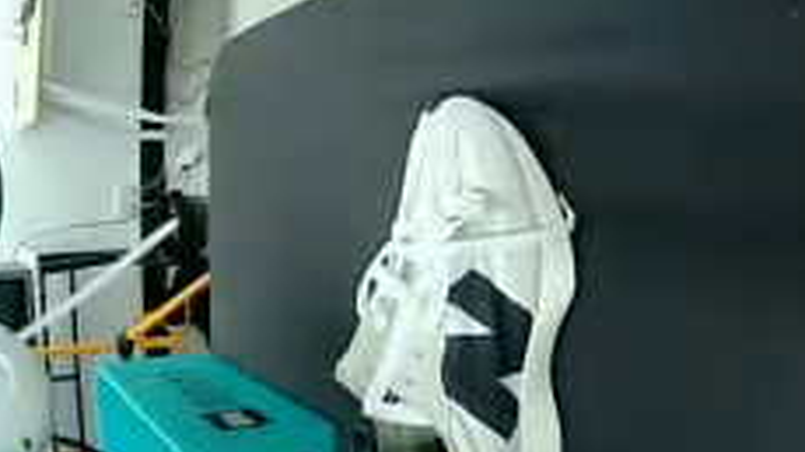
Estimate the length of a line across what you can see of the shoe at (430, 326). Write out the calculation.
Physical size ~ 12.2 cm
Endpoints: (358, 321), (557, 336)
Apparent size = sqrt((557 - 358)**2 + (336 - 321)**2) = 200 px
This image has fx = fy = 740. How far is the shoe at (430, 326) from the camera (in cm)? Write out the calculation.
Depth = focal length * physical size / apparent size = 740 * 12.2 / 200 = 45.1 cm
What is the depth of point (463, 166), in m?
0.425
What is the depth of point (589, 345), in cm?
41.9
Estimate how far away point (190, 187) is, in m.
3.140
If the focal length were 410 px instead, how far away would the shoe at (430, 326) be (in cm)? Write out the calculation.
Depth = focal length * physical size / apparent size = 410 * 12.2 / 200 = 25.0 cm
